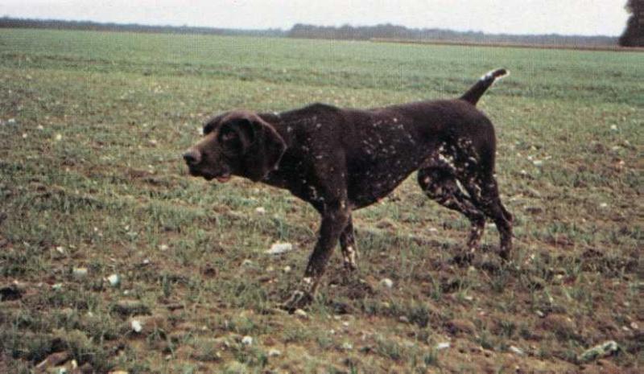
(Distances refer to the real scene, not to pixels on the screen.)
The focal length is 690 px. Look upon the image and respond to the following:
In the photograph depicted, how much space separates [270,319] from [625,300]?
8.51 ft

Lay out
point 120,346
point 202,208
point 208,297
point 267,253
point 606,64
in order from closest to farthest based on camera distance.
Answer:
point 120,346
point 208,297
point 267,253
point 202,208
point 606,64

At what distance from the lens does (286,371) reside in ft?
12.4

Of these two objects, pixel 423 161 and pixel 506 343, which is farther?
pixel 423 161

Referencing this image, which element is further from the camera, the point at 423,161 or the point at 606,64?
the point at 606,64

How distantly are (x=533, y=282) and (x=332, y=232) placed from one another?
66.1 inches

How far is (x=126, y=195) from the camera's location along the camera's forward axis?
7516mm

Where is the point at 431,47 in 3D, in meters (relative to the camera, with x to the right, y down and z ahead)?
(10.78, -13.84, 67.75)

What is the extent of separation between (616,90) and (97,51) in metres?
29.1

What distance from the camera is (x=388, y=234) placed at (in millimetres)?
6484

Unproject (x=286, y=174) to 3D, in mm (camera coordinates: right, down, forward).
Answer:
(-249, -92, 4883)

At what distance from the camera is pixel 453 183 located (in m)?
6.00

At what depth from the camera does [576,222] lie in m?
7.09

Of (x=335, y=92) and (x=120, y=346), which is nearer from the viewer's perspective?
(x=120, y=346)

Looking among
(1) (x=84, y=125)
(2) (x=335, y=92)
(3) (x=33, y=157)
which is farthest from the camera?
(2) (x=335, y=92)

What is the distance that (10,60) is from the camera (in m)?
29.2

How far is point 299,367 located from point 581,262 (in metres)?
3.06

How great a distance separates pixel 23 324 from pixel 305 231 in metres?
2.89

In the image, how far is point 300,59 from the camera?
41.5 m

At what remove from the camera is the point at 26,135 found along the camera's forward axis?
10.5 metres

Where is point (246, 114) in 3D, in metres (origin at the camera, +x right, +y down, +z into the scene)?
(-0.50, -0.49, 4.60)

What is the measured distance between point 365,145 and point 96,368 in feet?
8.22

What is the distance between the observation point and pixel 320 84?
2381 cm
